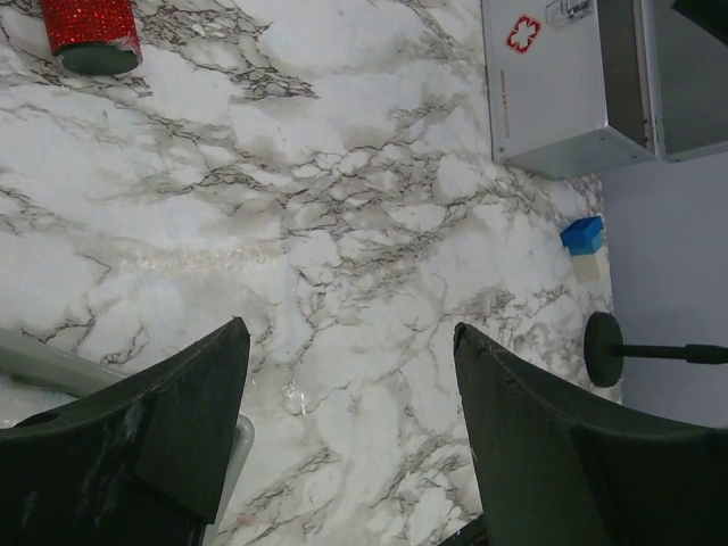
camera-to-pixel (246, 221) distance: 288 millimeters
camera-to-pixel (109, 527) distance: 73 millimeters
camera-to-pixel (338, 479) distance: 322 millimeters
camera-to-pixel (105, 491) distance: 70 millimeters
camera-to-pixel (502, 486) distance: 98 millimeters
